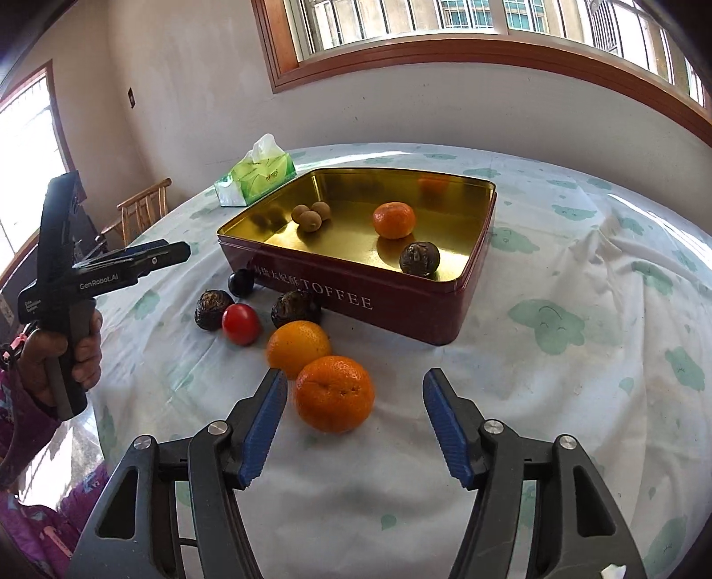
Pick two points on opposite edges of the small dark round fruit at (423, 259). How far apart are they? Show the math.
Physical size ~ 3.3 cm
Opposite edges: (399, 259), (439, 259)
Size in the image = 439 - 399 = 40 px
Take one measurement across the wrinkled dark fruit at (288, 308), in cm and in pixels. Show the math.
Physical size ~ 3.6 cm
Opposite edges: (271, 310), (319, 305)
Size in the image = sqrt((319 - 271)**2 + (310 - 305)**2) = 48 px
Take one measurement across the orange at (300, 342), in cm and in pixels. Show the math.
Physical size ~ 3.8 cm
Opposite edges: (270, 365), (321, 328)
Size in the image = sqrt((321 - 270)**2 + (365 - 328)**2) = 63 px
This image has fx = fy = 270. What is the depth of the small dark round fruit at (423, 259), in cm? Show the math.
Distance from the camera = focal length * physical size / size in the image = 270 * 3.3 / 40 = 22.3 cm
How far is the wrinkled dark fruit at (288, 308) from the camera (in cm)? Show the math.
Distance from the camera = focal length * physical size / size in the image = 270 * 3.6 / 48 = 20.2 cm
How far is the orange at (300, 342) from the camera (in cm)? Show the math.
Distance from the camera = focal length * physical size / size in the image = 270 * 3.8 / 63 = 16.3 cm
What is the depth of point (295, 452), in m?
0.13
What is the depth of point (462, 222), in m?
0.27
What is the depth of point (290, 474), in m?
0.12
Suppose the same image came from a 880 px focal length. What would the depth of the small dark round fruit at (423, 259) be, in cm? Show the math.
Distance from the camera = focal length * physical size / size in the image = 880 * 3.3 / 40 = 72.6 cm
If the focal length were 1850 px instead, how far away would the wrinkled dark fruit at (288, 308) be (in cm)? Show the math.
Distance from the camera = focal length * physical size / size in the image = 1850 * 3.6 / 48 = 138.8 cm
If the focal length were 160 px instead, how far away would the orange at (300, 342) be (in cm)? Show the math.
Distance from the camera = focal length * physical size / size in the image = 160 * 3.8 / 63 = 9.7 cm
